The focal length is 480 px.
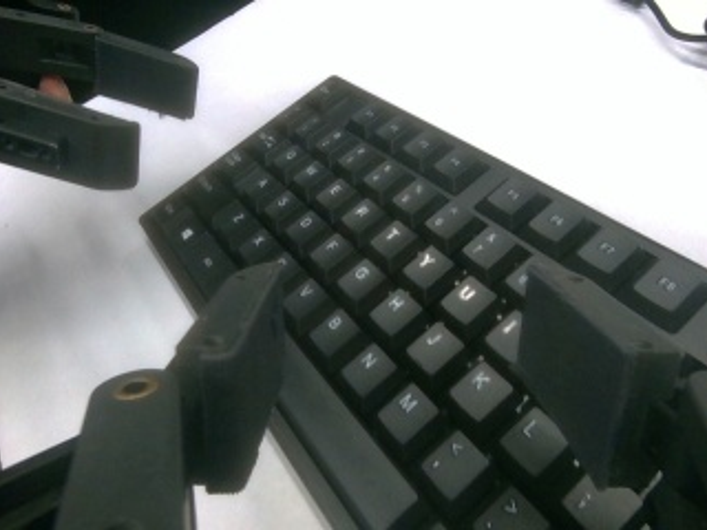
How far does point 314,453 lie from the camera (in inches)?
5.41

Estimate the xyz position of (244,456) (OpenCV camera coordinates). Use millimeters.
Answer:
(-16, 29, 72)

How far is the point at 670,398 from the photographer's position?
0.227 feet

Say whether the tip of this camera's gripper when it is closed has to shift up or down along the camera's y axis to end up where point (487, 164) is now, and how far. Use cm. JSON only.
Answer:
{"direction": "up", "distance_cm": 4.7}

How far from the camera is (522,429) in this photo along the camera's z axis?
12.3 centimetres

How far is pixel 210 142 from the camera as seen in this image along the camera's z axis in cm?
28.0

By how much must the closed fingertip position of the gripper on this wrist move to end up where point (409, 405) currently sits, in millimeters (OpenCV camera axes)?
(6, 32, 25)

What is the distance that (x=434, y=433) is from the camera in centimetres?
13.2

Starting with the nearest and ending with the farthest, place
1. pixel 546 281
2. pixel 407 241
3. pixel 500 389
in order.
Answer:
1. pixel 546 281
2. pixel 500 389
3. pixel 407 241

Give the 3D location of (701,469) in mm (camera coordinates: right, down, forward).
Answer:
(42, 25, 57)

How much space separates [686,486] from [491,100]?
20.5cm

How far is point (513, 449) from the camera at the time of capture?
120 mm

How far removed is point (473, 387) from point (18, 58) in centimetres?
20.5

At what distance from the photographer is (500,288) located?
15.3cm

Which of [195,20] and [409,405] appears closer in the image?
[409,405]

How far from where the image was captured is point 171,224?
8.72 inches

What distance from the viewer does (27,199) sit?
0.299 metres

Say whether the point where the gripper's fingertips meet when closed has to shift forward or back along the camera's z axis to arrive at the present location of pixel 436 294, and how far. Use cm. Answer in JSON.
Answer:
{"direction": "forward", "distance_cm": 4.7}

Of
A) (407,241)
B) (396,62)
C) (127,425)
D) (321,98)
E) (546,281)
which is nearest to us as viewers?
(127,425)

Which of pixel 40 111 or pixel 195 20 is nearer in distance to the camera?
pixel 40 111

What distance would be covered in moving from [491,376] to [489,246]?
1.83 inches

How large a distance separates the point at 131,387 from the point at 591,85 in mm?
233

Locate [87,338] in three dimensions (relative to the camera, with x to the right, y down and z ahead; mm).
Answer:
(-120, 33, 215)

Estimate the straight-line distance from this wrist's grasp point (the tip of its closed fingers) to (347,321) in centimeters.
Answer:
5.1

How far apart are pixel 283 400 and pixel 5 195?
27.3 centimetres

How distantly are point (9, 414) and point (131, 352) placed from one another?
5.7 cm

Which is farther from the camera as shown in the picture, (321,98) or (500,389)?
(321,98)
